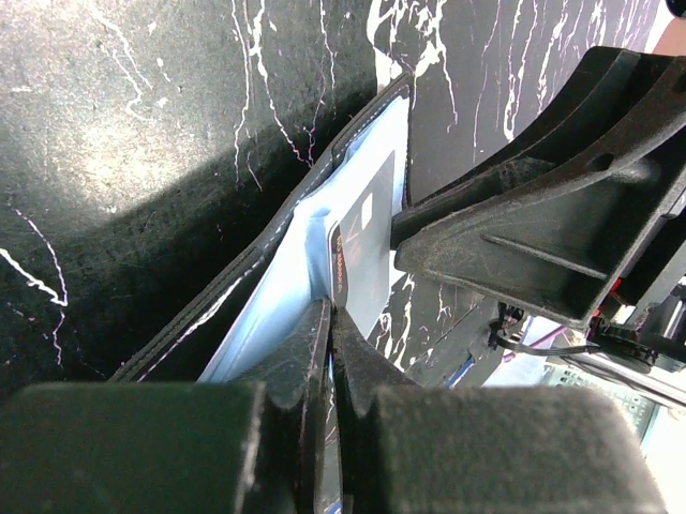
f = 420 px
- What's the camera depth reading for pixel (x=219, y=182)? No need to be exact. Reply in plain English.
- Its depth is about 125mm.
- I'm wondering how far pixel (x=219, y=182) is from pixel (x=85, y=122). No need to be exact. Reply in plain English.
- Approximately 39mm.
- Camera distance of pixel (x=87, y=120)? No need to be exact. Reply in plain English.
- Pixel (x=87, y=120) sits about 94mm away.
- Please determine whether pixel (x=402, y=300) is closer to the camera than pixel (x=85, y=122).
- No
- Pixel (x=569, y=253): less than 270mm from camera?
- Yes
